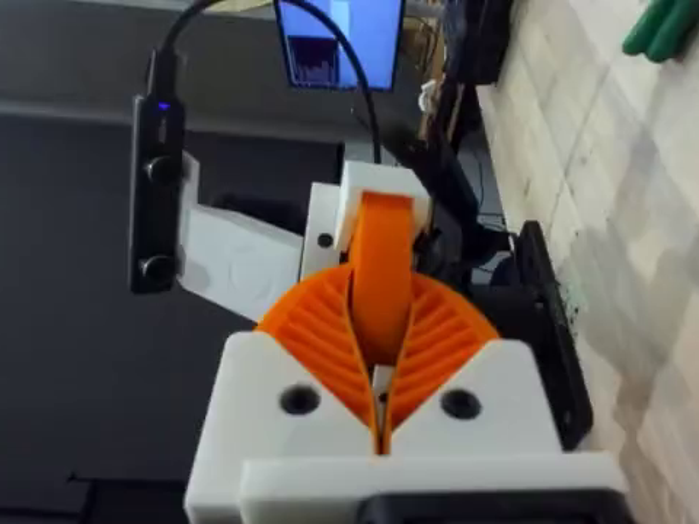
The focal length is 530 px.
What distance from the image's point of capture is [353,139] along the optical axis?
351.9 centimetres

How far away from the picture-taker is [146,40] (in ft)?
10.307

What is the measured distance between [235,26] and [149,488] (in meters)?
2.536

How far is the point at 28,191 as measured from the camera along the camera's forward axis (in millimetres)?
2959

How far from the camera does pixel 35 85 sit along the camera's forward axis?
326.5 cm

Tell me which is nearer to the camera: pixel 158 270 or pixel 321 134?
pixel 158 270

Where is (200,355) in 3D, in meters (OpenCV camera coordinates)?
(-0.643, 0.406, 2.318)

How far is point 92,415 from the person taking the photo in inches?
83.65

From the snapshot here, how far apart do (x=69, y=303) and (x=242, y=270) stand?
2492 millimetres

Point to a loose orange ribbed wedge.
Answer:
(380, 255)

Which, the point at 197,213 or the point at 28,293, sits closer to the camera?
the point at 197,213

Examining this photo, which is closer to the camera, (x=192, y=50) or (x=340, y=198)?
(x=340, y=198)

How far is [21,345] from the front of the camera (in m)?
2.332

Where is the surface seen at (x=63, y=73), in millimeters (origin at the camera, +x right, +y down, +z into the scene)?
(-1726, -1140, 3232)

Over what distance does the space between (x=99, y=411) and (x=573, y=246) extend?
7.099ft

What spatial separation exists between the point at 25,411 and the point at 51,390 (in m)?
0.113

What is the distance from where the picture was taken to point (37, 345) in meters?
2.333

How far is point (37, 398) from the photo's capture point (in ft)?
7.134
